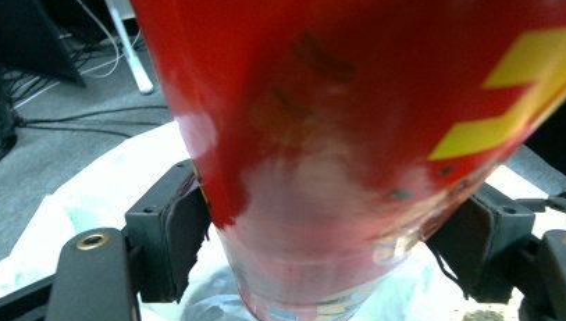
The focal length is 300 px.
### I'd like the distance from the camera to the spot at (70, 61). Give it in m. Roughly is fine. Use a full sentence.
The estimated depth of the spot at (70, 61) from the camera is 1.5 metres.

### closer one? the spot at (118, 56) / the spot at (49, 186)
Use a full sentence.
Of the spot at (118, 56) and the spot at (49, 186), the one in front from the camera's view is the spot at (49, 186).

### Please estimate how far the spot at (70, 61) lies from the spot at (118, 56). Give it in m. Roughly is fine. Use a full sentence.
The direct distance between the spot at (70, 61) and the spot at (118, 56) works out to 0.5 metres.

### What margin of depth does the spot at (36, 203) have over the spot at (131, 193) in m? Roughly is fine. Use a full sentence.
With the spot at (131, 193) set to zero depth, the spot at (36, 203) sits at 1.0 metres.

### Which lies at a shorter distance from the camera: the spot at (99, 34) or the spot at (501, 211)? Use a full sentence.
In this photo, of the spot at (99, 34) and the spot at (501, 211), the one closer to the camera is the spot at (501, 211).

